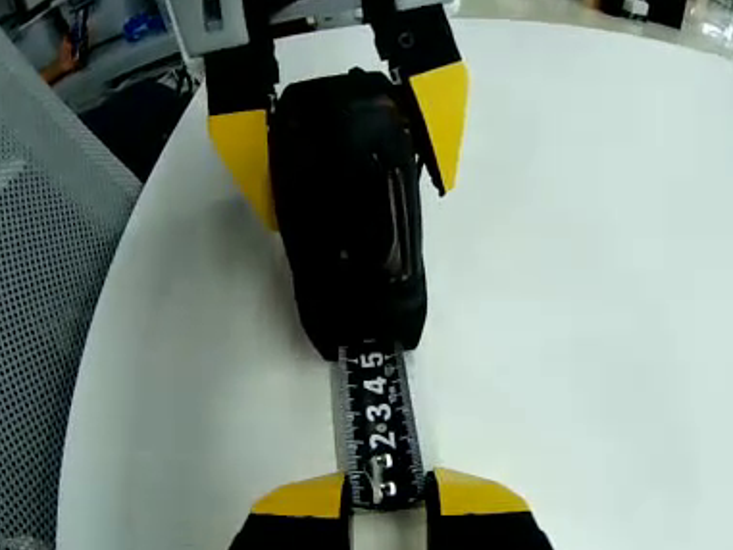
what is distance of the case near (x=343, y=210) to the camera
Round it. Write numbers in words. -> Eleven centimetres
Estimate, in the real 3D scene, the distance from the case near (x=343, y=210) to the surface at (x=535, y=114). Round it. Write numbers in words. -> Twenty-two centimetres
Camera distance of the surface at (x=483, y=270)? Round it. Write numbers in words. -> Eighteen centimetres
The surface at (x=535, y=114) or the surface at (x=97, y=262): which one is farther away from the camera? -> The surface at (x=535, y=114)
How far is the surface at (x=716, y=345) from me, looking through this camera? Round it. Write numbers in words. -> Fourteen centimetres
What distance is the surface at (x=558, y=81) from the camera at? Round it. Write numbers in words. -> Thirty centimetres
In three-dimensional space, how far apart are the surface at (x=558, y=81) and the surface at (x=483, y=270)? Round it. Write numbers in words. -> Twenty-four centimetres
